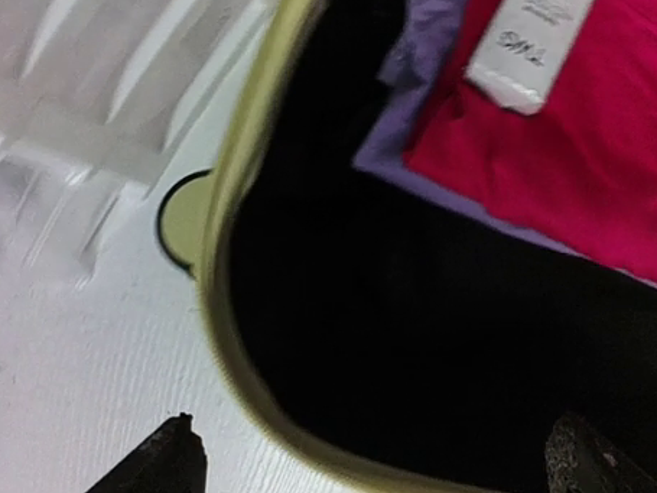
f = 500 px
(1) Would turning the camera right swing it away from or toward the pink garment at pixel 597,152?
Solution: toward
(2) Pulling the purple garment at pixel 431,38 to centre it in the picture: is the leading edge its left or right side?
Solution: left
